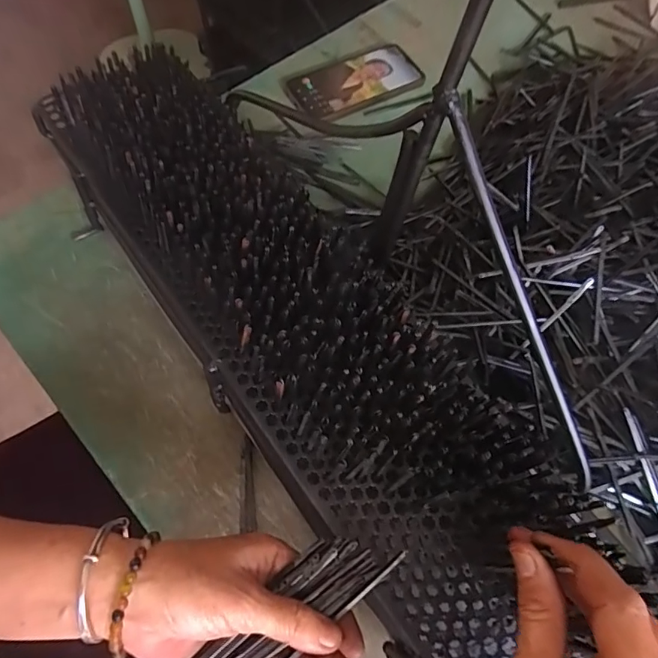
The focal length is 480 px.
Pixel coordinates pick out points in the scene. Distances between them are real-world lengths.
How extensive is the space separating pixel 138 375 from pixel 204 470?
103 mm

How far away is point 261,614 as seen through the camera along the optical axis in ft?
0.784

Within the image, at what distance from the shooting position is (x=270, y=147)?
0.535 m

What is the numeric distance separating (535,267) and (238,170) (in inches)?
10.39

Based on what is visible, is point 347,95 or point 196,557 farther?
point 347,95

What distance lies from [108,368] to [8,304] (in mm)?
123

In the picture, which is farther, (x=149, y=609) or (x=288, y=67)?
(x=288, y=67)

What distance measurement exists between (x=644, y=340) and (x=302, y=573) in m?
0.337

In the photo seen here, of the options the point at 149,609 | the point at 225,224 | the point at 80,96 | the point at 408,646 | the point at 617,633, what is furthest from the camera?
the point at 80,96

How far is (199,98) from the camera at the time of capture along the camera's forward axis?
40.0 cm

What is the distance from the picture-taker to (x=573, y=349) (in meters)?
0.418

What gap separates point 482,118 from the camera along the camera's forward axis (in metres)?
0.573

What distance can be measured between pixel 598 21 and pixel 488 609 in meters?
0.762

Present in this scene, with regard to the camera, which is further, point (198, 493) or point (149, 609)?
point (198, 493)

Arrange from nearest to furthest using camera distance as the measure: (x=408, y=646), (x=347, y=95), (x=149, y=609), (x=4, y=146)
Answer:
1. (x=149, y=609)
2. (x=408, y=646)
3. (x=347, y=95)
4. (x=4, y=146)

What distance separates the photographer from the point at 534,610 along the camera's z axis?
0.689 ft

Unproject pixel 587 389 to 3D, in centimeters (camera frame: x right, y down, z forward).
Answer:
(20.6, 4.9, 38.9)

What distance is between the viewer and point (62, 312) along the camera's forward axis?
43.1 cm

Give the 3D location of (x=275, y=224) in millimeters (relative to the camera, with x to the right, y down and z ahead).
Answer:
(-39, -75, 345)

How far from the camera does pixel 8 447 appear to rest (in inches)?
17.99

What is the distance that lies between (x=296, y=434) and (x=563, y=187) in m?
0.378

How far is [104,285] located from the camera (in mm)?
445

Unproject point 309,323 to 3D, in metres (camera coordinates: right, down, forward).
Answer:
(-0.013, -0.004, 0.312)
